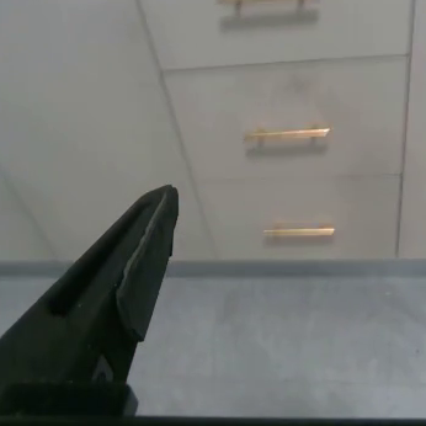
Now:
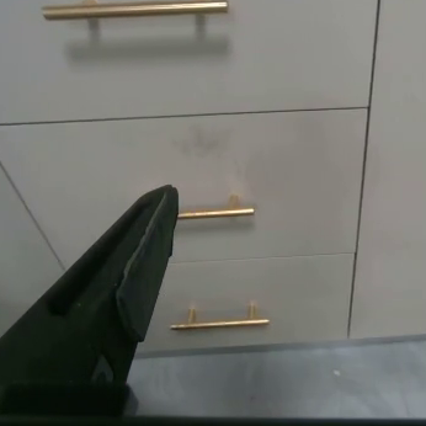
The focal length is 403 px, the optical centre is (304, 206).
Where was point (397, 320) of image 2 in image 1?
out of view
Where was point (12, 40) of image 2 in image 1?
[195, 17]
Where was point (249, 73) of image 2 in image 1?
[328, 33]
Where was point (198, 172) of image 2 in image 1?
[292, 105]
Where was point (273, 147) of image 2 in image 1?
[342, 85]
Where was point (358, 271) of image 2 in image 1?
[402, 190]
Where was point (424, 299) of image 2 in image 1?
out of view
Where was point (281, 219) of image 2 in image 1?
[345, 143]
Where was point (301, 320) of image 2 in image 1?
[358, 236]
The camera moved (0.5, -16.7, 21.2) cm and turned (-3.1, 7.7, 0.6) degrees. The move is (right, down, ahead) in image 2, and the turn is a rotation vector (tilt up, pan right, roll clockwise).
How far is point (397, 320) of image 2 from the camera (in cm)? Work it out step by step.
Same point in image 1: out of view, so can't triangulate
Depth ≈ 66.7 cm
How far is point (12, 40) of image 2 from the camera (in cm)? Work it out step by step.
Same point in image 1: (195, 17)
Lens distortion: too large to triangulate
Depth ≈ 33.3 cm
